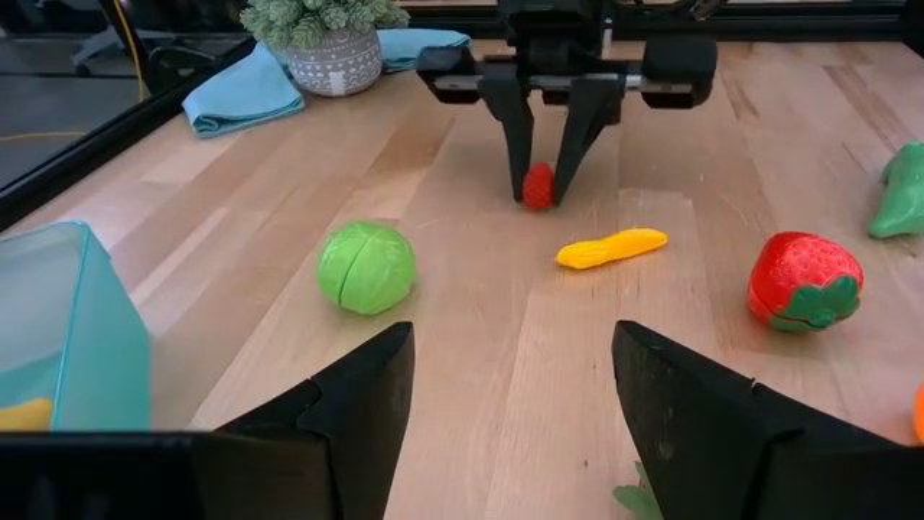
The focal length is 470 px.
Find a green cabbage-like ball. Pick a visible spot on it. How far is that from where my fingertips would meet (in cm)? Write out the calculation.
Where the fingertips would meet: at (509, 346), depth ~ 11.0 cm
Green cabbage-like ball: at (367, 265), depth ~ 23.0 cm
Ahead = object depth - fingertip depth = 23.0 - 11.0 = 12.0 cm
Right of the fingertips ~ -5.9 cm
Down from the fingertips ~ -1.9 cm
Total distance = sqrt(ahead**2 + right**2 + down**2) = sqrt(12.0**2 + (-5.9)**2 + (-1.9)**2) = 13.5 cm
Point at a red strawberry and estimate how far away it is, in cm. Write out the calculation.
Position in the image: (806, 275)
Opposite edges: (795, 329), (815, 236)
Apparent size = sqrt((815 - 795)**2 + (329 - 236)**2) = 95 px
Actual size ~ 4.3 cm
Depth = focal length * actual size / apparent size = 470 * 4.3 / 95 = 21.3 cm
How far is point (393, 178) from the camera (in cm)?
35.2
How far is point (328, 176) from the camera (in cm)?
36.0
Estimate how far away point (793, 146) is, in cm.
34.4
